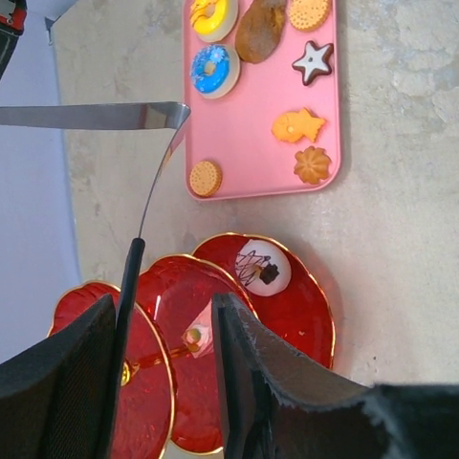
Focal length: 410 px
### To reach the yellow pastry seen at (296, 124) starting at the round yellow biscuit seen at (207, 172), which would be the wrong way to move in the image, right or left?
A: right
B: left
B

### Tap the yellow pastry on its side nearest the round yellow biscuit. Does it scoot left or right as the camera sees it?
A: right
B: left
A

